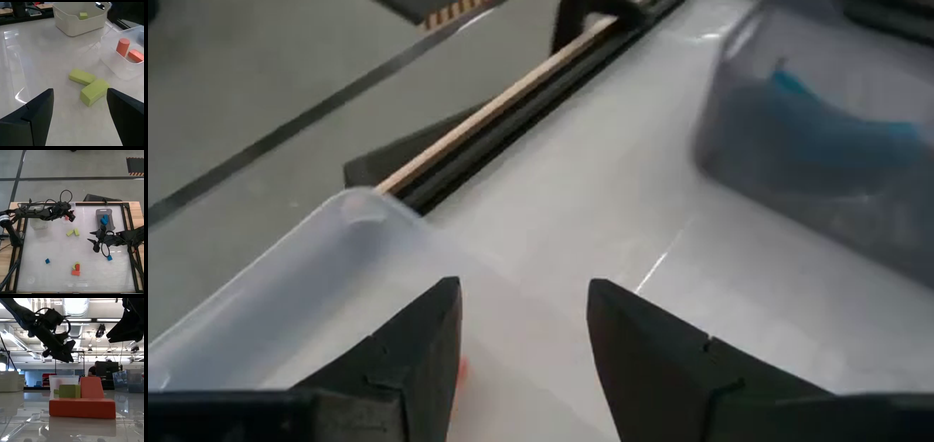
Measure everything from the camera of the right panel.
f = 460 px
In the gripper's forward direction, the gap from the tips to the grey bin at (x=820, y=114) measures 140 mm.
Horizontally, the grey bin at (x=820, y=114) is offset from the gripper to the right.
